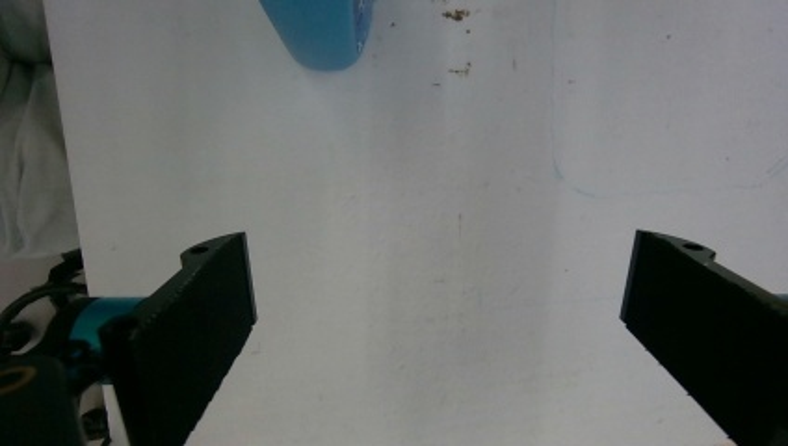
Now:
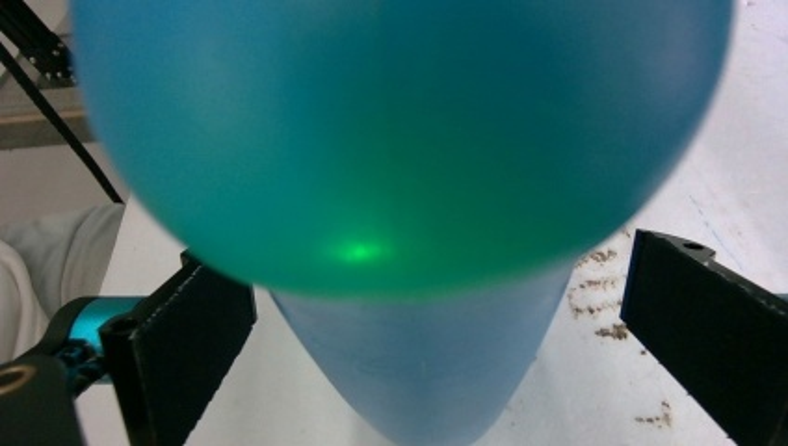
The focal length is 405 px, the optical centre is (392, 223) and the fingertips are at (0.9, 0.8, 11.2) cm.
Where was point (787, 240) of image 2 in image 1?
out of view
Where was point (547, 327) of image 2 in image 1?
[410, 4]
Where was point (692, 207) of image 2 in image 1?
out of view
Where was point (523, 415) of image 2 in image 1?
[383, 61]
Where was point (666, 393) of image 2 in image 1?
[471, 57]
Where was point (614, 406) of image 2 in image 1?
[439, 61]
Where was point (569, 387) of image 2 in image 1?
[415, 47]
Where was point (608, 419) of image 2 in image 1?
[433, 68]
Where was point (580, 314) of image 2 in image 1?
[436, 0]
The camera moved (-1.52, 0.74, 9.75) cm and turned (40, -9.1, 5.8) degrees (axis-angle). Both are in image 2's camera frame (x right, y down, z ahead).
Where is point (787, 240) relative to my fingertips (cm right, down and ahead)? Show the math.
Match in image 1: out of view, so can't triangulate
Estimated depth ≈ 18.2 cm
Right of the camera ≈ 17.9 cm
Down from the camera ≈ 0.8 cm
Offset = (right, down, depth) − fingertips = (17.9, 0.8, 18.2) − (0.9, 0.8, 11.2) = (17.0, 0.0, 7.0) cm
If I closed now, would that point be between the fingertips? no
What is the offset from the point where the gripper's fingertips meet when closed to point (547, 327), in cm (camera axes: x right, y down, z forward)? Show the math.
Match in image 1: (410, 4)
Lens distortion: small
Corrected for the turn = (410, 4) rotated by (-40, 9.1, -5.8) degrees = (466, 301)
Parallax in x = 466 − 547 = -81 px
Pixels from centre = 466 − 392 = 74 px
Depth = (focal length × move right − pixels from centre × move ahead) / parallax = (405 × (-1.52) − 74 × 9.75) / (-81) = (-615.6 − 721.5) / (-81) = -1337.1 / (-81) = 16.5 cm
Right of the camera = (x − centre x) × depth / focal length = (547 − 392) × 16.5 / 405 = 6.3 cm
Down from the camera = (y − centre y) × depth / focal length = (327 − 223) × 16.5 / 405 = 4.2 cm
Offset = (right, down, depth) − fingertips = (6.3, 4.2, 16.5) − (0.9, 0.8, 11.2) = (5.4, 3.4, 5.3) cm
If I closed now, would that point be between the fingertips? no
